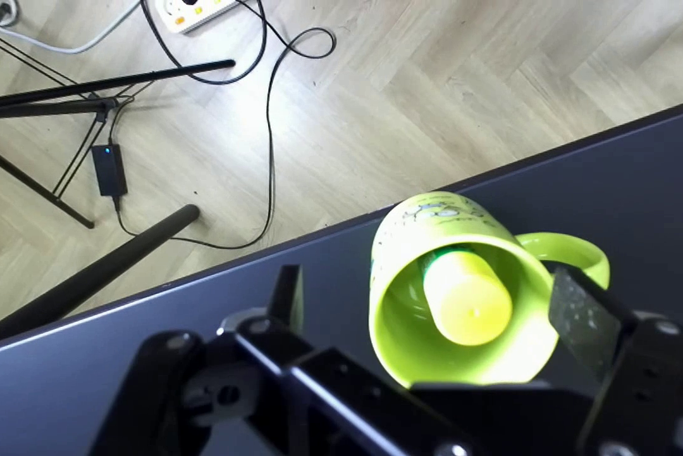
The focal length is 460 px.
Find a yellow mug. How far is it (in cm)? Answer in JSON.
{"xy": [413, 234], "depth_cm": 22.2}
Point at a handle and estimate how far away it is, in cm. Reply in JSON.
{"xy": [568, 246], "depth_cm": 25.2}
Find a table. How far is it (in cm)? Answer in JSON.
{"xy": [644, 183], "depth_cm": 28.5}
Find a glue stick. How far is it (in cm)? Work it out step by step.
Location: (467, 301)
Edges: (449, 248), (484, 343)
Span in pixels = √((484 - 449)² + (343 - 248)²) = 101 px
Physical span ≈ 4.3 cm
Distance = focal length × physical span / span in pixels = 460 × 4.3 / 101 = 19.6 cm
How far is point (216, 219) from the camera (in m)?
1.110
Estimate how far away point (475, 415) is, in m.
0.088
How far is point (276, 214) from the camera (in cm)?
109.5
